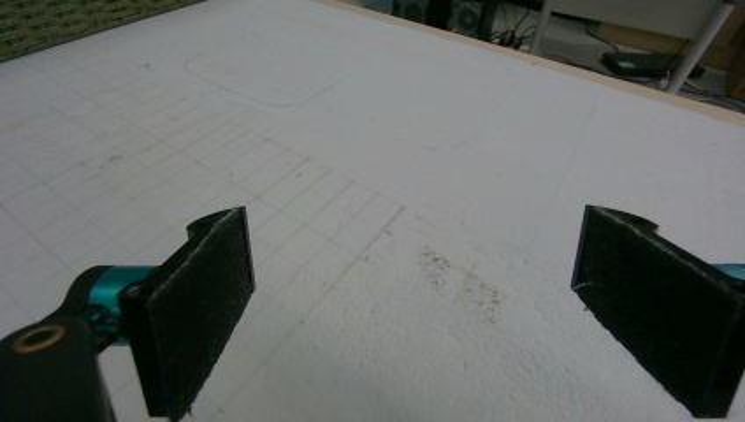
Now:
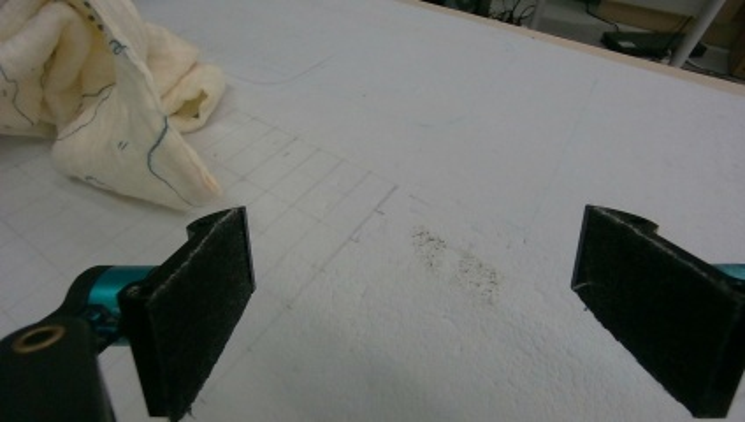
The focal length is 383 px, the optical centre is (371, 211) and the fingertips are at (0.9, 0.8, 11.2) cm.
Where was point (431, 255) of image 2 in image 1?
[436, 275]
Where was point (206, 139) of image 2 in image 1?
[222, 159]
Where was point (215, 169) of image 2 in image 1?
[230, 188]
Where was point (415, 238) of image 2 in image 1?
[421, 257]
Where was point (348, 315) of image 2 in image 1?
[358, 331]
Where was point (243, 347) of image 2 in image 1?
[259, 360]
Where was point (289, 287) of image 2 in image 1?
[302, 303]
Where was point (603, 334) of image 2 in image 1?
[599, 352]
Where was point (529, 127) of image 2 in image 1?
[530, 151]
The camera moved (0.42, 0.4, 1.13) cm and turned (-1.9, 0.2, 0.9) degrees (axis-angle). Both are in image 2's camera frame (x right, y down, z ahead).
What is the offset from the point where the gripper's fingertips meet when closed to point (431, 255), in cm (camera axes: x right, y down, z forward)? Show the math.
In image 1: (436, 275)
Lens distortion: small
With the camera's turn undone = (436, 275) rotated by (1.9, -0.2, -0.9) degrees = (435, 261)
Disparity in y = 261 − 255 = 6 px, too small to triangulate
Depth by eye ≈ 19.3 cm
Right of the camera = (x − centre x) × depth / focal length = (431 − 371) × 19.3 / 383 = 3.0 cm
Down from the camera = (y − centre y) × depth / focal length = (255 − 211) × 19.3 / 383 = 2.2 cm
From the fingertips = (right, down, depth) − fingertips = (3.0, 2.2, 19.3) − (0.9, 0.8, 11.2) = (2.1, 1.4, 8.1) cm
Between the fingers? no
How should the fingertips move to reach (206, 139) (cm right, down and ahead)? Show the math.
In image 1: (222, 159)
Lens distortion: small
With the camera's turn undone = (222, 159) rotated by (1.9, -0.2, -0.9) degrees = (219, 148)
Disparity in x = 219 − 206 = 13 px
Pixels from centre = 219 − 371 = -152 px
Depth = (focal length × move right − pixels from centre × move ahead) / disparity = (383 × 0.42 − (-152) × 1.13) / 13 = (160.86 − (-171.76)) / 13 = 332.62 / 13 = 25.6 cm
Right of the camera = (x − centre x) × depth / focal length = (206 − 371) × 25.6 / 383 = -11.0 cm
Down from the camera = (y − centre y) × depth / focal length = (139 − 211) × 25.6 / 383 = -4.8 cm
From the fingertips = (right, down, depth) − fingertips = (-11.0, -4.8, 25.6) − (0.9, 0.8, 11.2) = (-11.9, -5.6, 14.4) cm
Between the fingers? no
